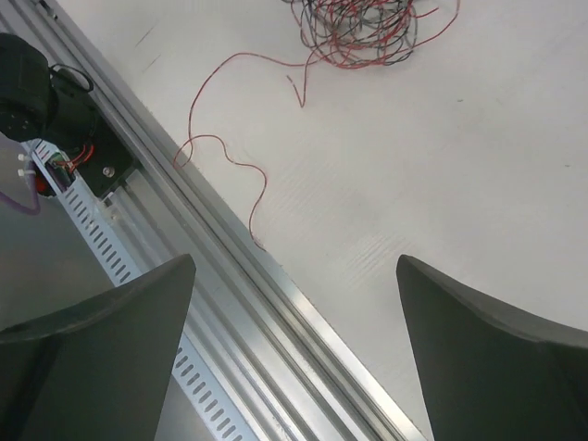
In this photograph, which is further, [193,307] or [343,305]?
[193,307]

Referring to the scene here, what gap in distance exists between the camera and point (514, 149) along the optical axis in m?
0.34

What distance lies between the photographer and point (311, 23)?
41.8 cm

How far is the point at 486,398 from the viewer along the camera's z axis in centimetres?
8.0

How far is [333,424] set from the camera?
342 millimetres

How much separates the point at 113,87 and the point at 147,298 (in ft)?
1.55

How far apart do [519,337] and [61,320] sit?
0.10 metres

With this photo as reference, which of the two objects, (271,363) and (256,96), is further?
(256,96)

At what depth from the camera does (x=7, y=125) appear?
1.187ft

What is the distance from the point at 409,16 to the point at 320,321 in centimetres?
33.8

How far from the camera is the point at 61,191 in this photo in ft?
1.57

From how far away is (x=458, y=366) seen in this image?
0.306ft

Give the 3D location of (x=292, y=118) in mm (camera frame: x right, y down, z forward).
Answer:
(-1, -115, 406)

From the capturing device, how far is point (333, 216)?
376 mm

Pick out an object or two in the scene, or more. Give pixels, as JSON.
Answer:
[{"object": "loose red strand", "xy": [190, 136]}]

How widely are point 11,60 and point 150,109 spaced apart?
14.6cm

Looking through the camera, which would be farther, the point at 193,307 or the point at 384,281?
the point at 193,307

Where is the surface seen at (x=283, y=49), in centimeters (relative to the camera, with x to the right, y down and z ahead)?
(-1.1, -20.0, 42.2)
